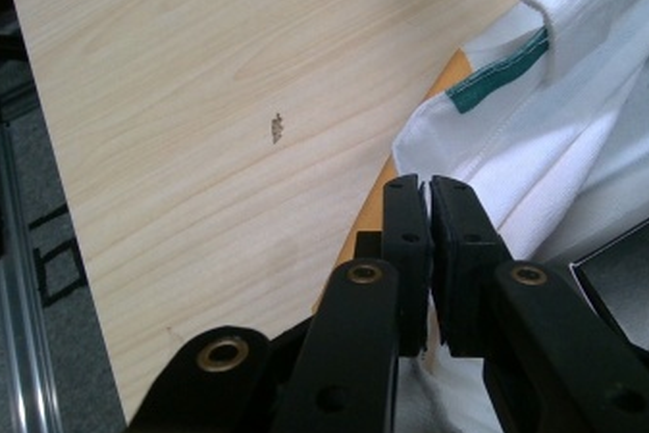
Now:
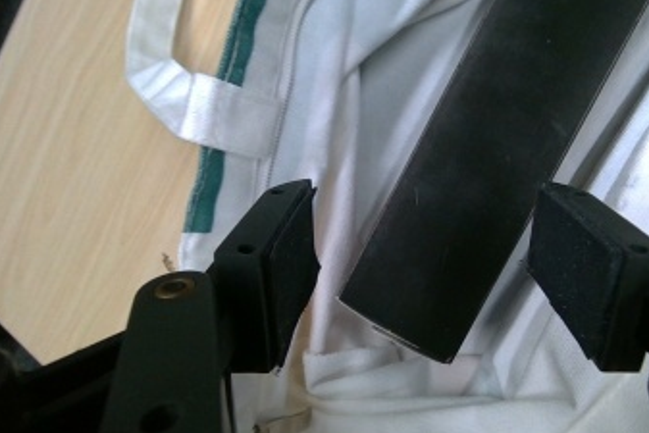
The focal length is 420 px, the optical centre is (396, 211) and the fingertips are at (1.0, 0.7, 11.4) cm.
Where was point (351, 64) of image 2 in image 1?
out of view
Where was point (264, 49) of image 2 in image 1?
out of view
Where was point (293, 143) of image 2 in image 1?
[569, 86]
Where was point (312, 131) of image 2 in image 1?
[594, 85]
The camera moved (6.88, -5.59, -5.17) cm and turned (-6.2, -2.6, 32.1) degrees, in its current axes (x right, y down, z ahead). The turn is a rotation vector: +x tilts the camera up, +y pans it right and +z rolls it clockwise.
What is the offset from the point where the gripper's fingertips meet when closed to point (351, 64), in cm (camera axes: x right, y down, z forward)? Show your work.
Same point in image 1: out of view, so can't triangulate
Estimated depth ≈ 19.1 cm
Right of the camera = (x − centre x) × depth ÷ focal length = (351 − 396) × 19.1 ÷ 420 = -2.0 cm
Down from the camera = (y − centre y) × depth ÷ focal length = (64 − 211) × 19.1 ÷ 420 = -6.7 cm
From the fingertips = (right, down, depth) − fingertips = (-2.0, -6.7, 19.1) − (1.0, 0.7, 11.4) = (-3.0, -7.4, 7.7) cm
If I closed now, would that point be between the fingertips? no
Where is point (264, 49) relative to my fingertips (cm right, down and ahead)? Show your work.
Same point in image 1: out of view, so can't triangulate
Estimated depth ≈ 15.3 cm
Right of the camera = (x − centre x) × depth ÷ focal length = (264 − 396) × 15.3 ÷ 420 = -4.8 cm
Down from the camera = (y − centre y) × depth ÷ focal length = (49 − 211) × 15.3 ÷ 420 = -5.9 cm
From the fingertips = (right, down, depth) − fingertips = (-4.8, -5.9, 15.3) − (1.0, 0.7, 11.4) = (-5.8, -6.6, 3.9) cm
If I closed now, would that point be between the fingertips? no
